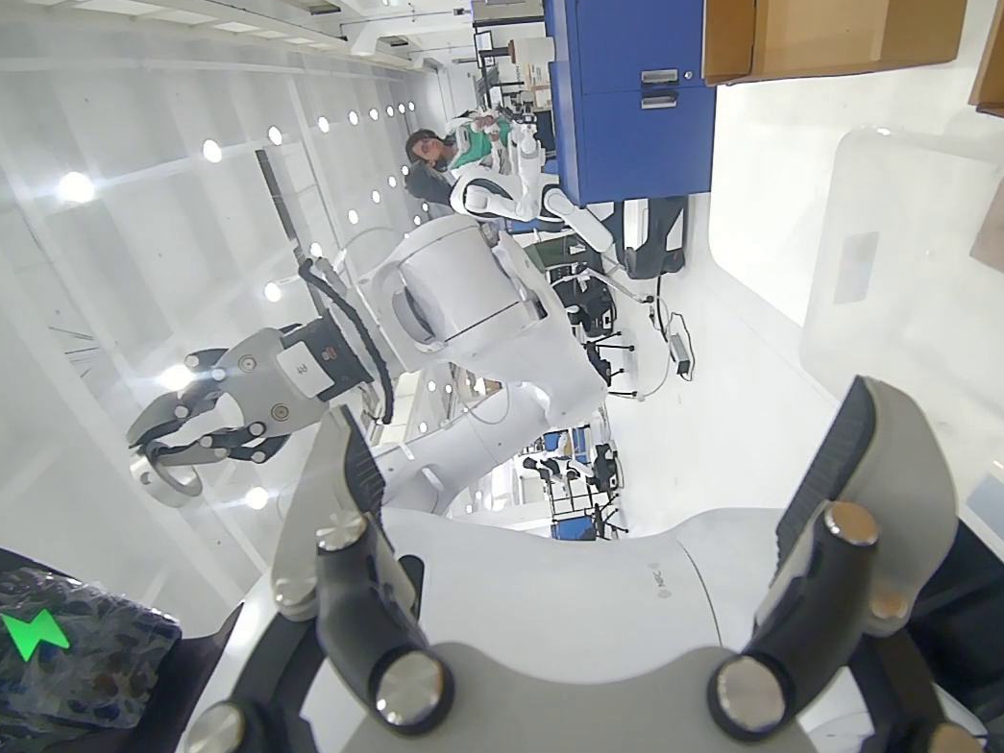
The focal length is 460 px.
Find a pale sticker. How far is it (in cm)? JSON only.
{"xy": [857, 266], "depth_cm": 38.1}
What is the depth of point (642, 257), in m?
2.24
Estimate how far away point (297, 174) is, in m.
4.93
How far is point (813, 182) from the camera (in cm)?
49.8
